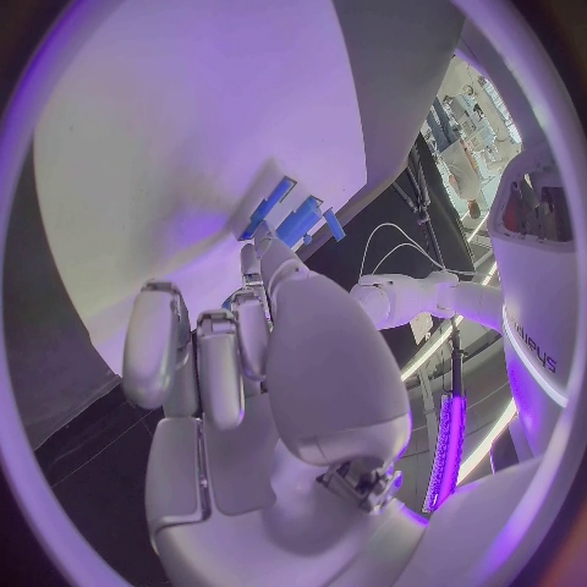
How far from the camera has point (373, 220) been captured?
2.052 ft

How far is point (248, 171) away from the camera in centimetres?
8.6

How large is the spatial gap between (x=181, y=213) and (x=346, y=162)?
6.37 inches

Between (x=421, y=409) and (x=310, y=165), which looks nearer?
(x=310, y=165)

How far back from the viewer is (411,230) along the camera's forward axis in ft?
1.933

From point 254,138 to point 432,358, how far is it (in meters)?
3.639

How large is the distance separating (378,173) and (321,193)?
19.3cm

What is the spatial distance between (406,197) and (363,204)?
25.5 cm

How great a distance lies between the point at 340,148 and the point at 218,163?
110mm

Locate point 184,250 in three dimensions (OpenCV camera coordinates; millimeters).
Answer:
(-73, -24, 101)

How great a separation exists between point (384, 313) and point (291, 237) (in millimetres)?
292

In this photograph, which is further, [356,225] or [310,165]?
[356,225]

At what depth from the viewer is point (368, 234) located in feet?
2.116

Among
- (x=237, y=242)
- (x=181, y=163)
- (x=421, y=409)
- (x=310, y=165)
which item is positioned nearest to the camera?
(x=181, y=163)

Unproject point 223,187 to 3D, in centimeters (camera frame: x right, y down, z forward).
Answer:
(-3.7, -4.8, 8.3)

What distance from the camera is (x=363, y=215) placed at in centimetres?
63.1

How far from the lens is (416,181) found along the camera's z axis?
1.702ft

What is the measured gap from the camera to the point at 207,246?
0.395 ft

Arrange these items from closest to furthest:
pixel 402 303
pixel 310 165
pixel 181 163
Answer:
pixel 181 163 → pixel 310 165 → pixel 402 303

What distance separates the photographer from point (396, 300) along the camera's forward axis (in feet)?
1.104

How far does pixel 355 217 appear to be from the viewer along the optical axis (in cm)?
64.0

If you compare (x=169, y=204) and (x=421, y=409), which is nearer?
(x=169, y=204)

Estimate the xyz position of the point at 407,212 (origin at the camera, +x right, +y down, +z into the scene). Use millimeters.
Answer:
(530, -285, 576)
